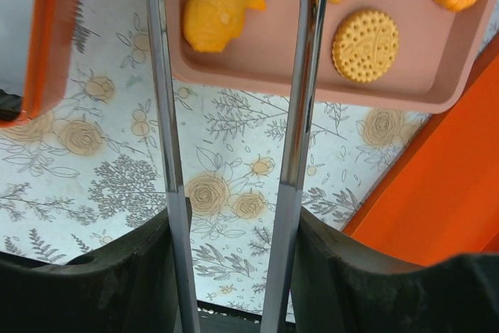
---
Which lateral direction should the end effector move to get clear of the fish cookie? left
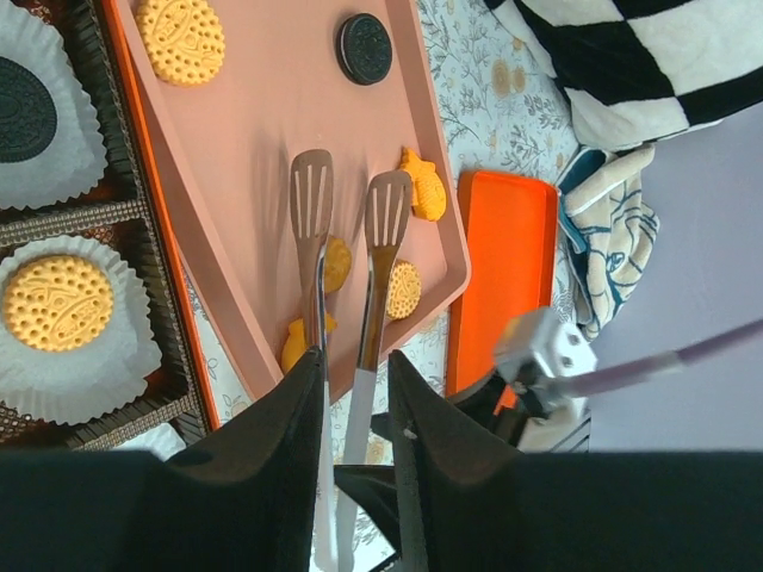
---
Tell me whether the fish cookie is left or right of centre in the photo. left
